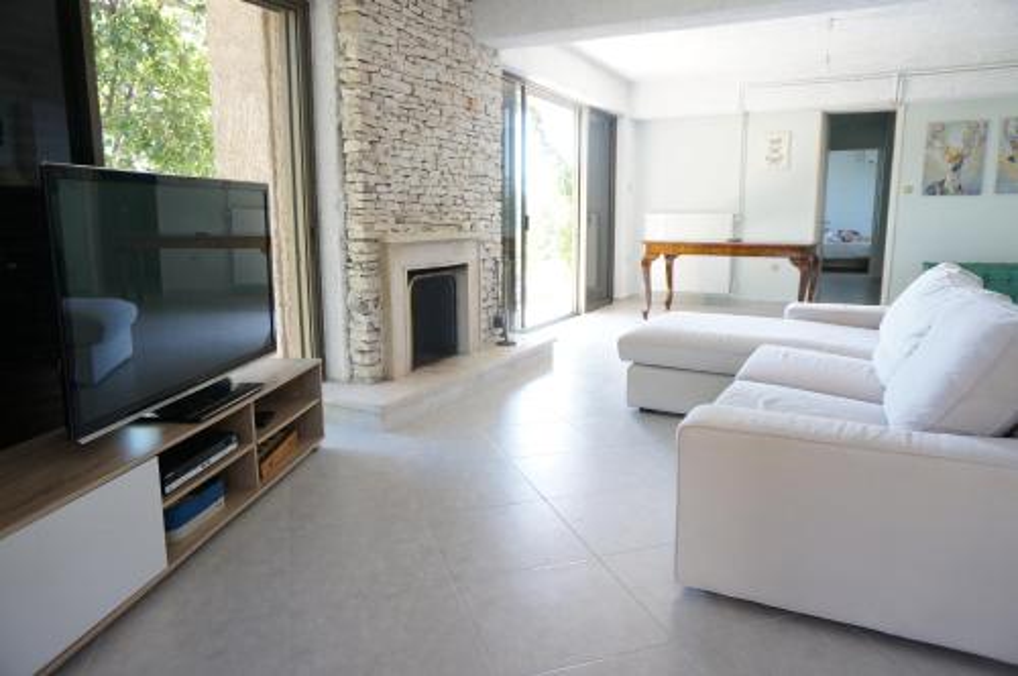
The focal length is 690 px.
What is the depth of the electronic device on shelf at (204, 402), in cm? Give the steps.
Endpoints: (145, 418), (263, 384)
True size ≈ 41.5 cm
Size in pixels = √((263 − 145)² + (418 − 384)²) = 123 px
Distance from the camera = focal length × true size ÷ size in pixels = 690 × 41.5 ÷ 123 = 232.8 cm
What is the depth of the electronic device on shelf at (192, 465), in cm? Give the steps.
Endpoints: (160, 483), (235, 434)
True size ≈ 29.8 cm
Size in pixels = √((235 − 160)² + (483 − 434)²) = 90 px
Distance from the camera = focal length × true size ÷ size in pixels = 690 × 29.8 ÷ 90 = 228.5 cm
